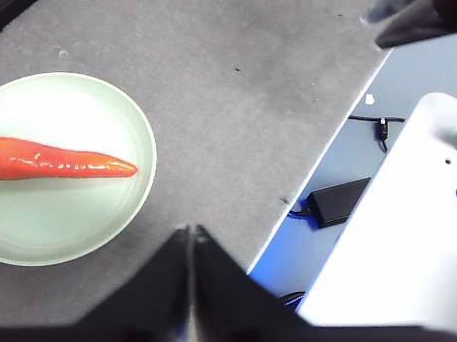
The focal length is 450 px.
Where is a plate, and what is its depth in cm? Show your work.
Position in the image: (36, 222)
Edges: (19, 264), (78, 74)
Span in the image = √((78 − 19)² + (264 − 74)²) = 199 px
Physical span ≈ 19.0 cm
Distance = focal length × physical span ÷ span in the image = 450 × 19.0 ÷ 199 = 43.0 cm
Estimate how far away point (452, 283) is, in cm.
39.9
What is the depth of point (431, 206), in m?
0.433
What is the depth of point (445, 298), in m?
0.393
